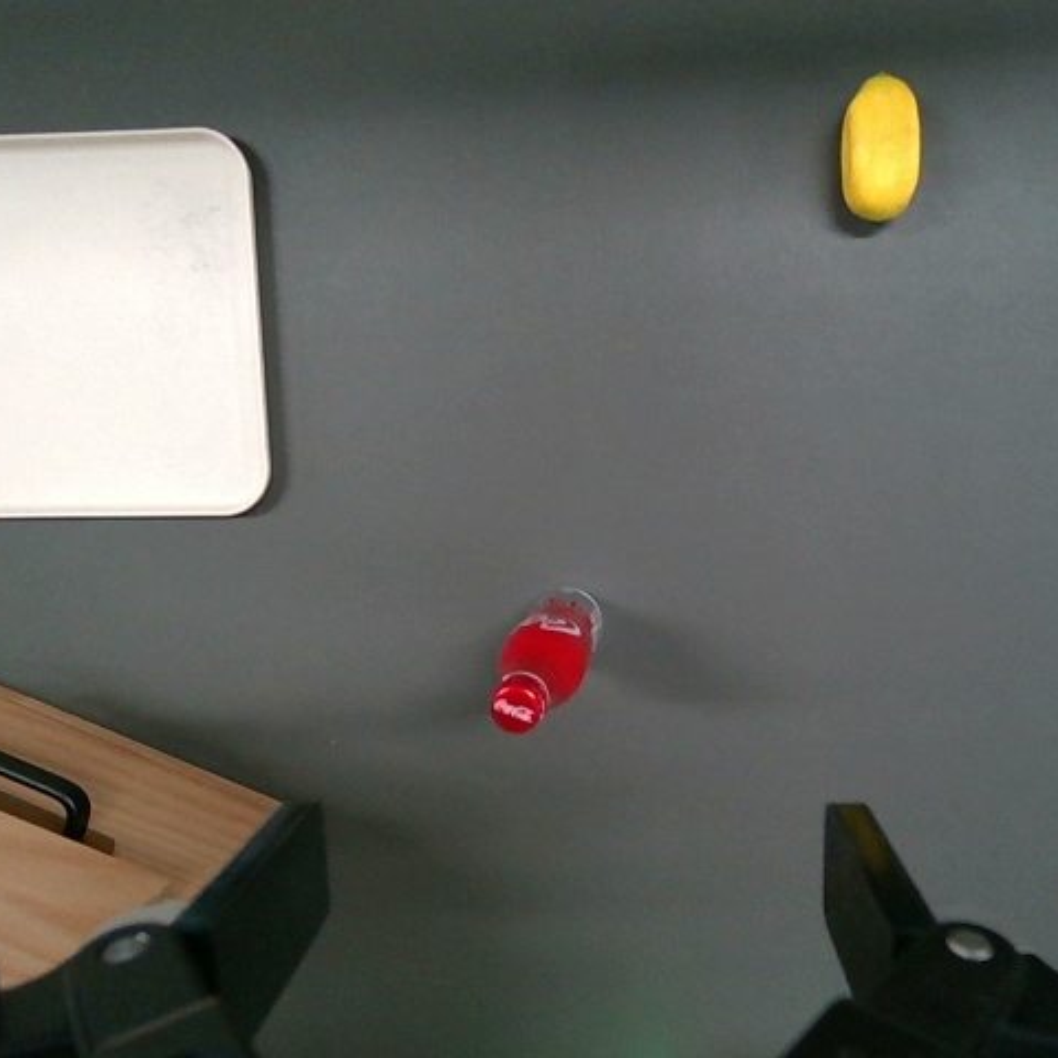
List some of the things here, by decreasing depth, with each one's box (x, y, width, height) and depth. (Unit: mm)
yellow oblong object: [840, 73, 81, 150]; 510 mm
red Coca-Cola bottle: [492, 589, 110, 145]; 483 mm

